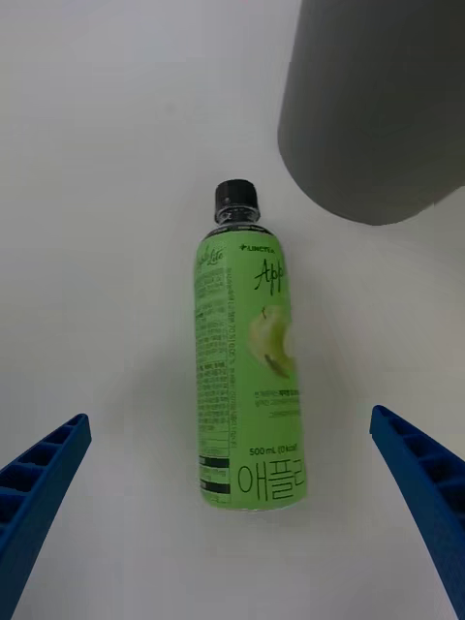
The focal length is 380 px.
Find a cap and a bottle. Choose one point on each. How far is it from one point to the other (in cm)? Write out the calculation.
Cap: at (236, 192), depth: about 25.9 cm
Bottle: at (247, 392), depth: about 21.0 cm
Difference across the image: about 12.6 cm
Depth difference = 25.9 - 21.0 = 4.9 cm
Total distance = sqrt(difference across the image^2 + depth difference^2) = sqrt(12.6^2 + 4.9^2) = 13.5 cm
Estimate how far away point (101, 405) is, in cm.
25.9
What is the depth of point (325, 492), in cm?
26.2
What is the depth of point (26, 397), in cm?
25.5
